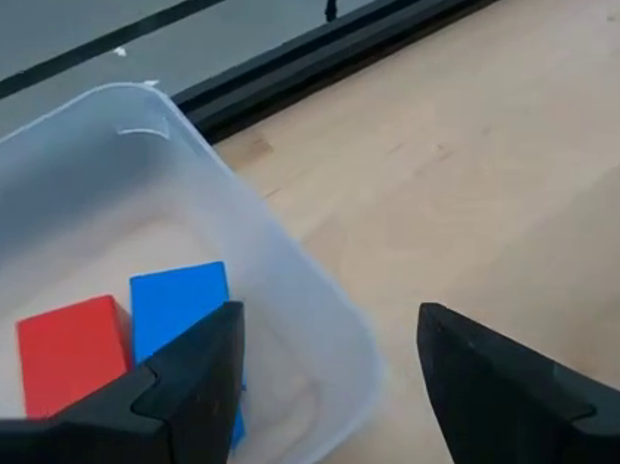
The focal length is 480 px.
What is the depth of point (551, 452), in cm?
6.0
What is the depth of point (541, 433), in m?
0.06
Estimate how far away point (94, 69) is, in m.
1.36
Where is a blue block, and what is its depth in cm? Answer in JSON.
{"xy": [175, 294], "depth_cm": 15.3}
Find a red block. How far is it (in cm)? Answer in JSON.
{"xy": [74, 341], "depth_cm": 14.3}
